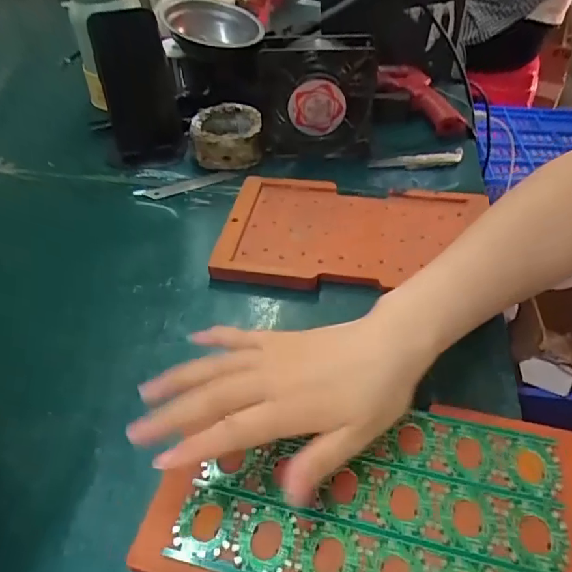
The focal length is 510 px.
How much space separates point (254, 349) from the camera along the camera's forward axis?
0.302 metres

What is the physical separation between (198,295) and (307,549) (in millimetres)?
219

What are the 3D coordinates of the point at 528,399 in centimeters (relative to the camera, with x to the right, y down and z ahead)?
(43.0, 20.0, 90.0)

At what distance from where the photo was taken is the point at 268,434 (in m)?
0.269

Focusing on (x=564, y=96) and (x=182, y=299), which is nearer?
(x=182, y=299)

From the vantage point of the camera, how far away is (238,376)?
28.1cm

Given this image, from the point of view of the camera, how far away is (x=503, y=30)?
50.49 inches

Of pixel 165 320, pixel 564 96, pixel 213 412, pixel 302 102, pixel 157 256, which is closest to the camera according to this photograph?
pixel 213 412

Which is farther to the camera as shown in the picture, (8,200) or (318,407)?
(8,200)

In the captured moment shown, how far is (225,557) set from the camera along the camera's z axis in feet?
0.870

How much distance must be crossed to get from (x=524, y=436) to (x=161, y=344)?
0.255 m

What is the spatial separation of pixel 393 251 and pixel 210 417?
0.784 feet

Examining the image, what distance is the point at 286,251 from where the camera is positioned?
1.460ft

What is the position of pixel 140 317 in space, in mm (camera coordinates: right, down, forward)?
(-116, 25, 404)

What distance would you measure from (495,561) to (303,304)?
22.7 centimetres

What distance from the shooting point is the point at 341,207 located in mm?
489

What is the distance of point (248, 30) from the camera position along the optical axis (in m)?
0.650

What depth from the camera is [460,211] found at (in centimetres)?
47.9

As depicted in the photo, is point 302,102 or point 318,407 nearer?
point 318,407

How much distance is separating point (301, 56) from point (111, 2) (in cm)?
24.1

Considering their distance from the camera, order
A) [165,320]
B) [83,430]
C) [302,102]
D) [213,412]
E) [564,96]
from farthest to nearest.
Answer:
[564,96], [302,102], [165,320], [83,430], [213,412]

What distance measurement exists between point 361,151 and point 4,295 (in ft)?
1.251

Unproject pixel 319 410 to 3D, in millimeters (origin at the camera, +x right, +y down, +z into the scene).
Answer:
(18, 68, 275)
